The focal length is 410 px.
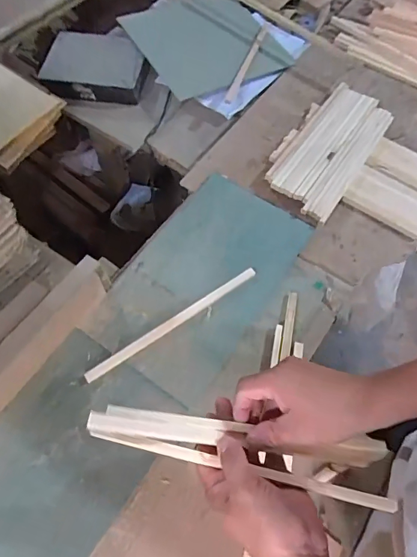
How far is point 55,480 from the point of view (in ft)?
1.727

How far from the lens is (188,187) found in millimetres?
775

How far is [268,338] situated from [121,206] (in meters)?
0.893

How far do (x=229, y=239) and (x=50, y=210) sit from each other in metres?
0.747

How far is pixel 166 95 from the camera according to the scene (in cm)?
87.8

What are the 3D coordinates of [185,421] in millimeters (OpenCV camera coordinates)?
(-23, 141, 409)

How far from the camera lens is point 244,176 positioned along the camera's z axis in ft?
2.569

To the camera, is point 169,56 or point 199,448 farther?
point 169,56

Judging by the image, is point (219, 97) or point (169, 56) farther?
point (169, 56)

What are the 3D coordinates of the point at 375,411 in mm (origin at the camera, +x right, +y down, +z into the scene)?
(150, 119, 370)

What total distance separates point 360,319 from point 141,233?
0.691 meters

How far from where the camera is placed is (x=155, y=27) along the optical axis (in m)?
1.051

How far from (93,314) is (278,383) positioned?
34.7cm

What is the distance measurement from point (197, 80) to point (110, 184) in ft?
1.476

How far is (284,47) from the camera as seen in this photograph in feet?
3.216

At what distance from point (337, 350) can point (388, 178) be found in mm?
837

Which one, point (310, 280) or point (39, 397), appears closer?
point (39, 397)

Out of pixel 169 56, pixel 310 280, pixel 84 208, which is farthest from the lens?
pixel 84 208

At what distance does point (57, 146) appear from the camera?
4.304 ft

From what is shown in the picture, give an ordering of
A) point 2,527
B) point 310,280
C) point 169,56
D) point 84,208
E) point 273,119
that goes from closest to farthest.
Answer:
1. point 2,527
2. point 310,280
3. point 273,119
4. point 169,56
5. point 84,208

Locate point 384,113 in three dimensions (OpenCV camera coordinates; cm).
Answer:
(34.4, -32.0, 80.8)

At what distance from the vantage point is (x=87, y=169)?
1359mm

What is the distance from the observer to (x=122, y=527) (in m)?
0.507
